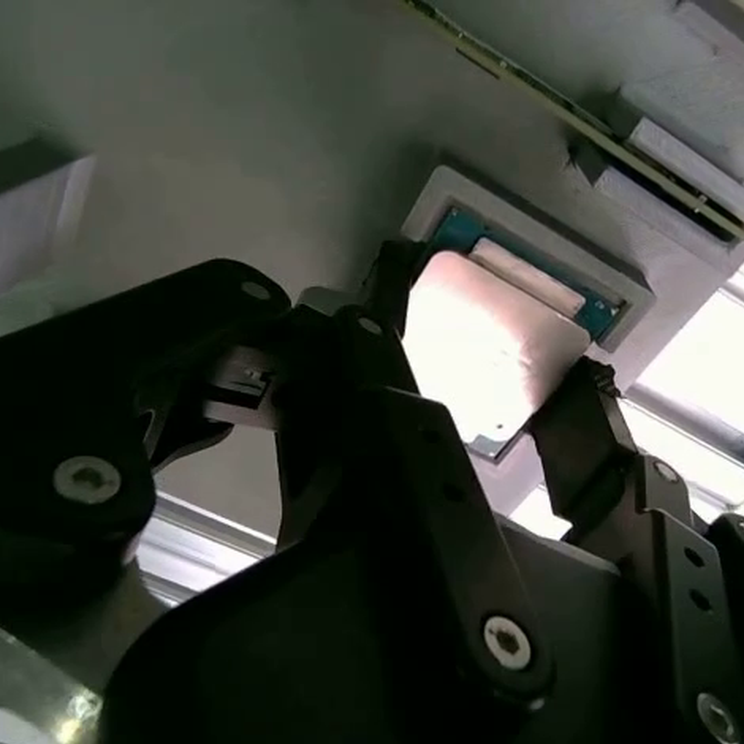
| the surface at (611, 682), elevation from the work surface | 104 mm |
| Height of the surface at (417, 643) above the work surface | 105 mm |
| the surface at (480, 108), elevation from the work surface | 0 mm |
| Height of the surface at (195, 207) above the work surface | 0 mm |
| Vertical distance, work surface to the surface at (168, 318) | 64 mm |
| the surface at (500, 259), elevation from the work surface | 16 mm |
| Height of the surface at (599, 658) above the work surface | 101 mm |
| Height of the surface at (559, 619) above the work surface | 97 mm |
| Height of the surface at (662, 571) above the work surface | 88 mm |
